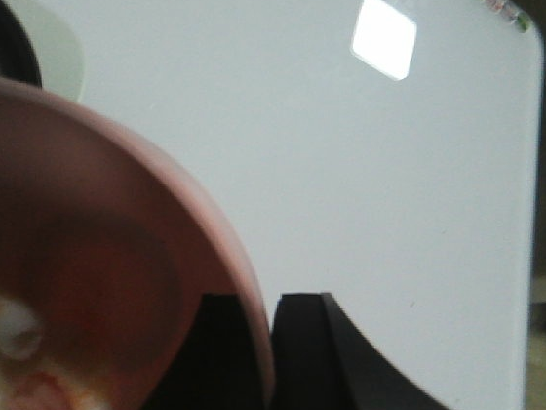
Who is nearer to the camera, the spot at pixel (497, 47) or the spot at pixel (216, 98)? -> spot at pixel (216, 98)
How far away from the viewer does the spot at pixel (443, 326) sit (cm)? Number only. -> 49.9
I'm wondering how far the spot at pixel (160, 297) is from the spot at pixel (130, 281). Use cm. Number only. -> 1.1
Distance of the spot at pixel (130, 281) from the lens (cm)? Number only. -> 15.3
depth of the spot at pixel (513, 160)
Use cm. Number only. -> 62.8
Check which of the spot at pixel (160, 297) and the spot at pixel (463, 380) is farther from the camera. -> spot at pixel (463, 380)
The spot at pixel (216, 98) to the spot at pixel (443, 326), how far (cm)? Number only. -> 32.1
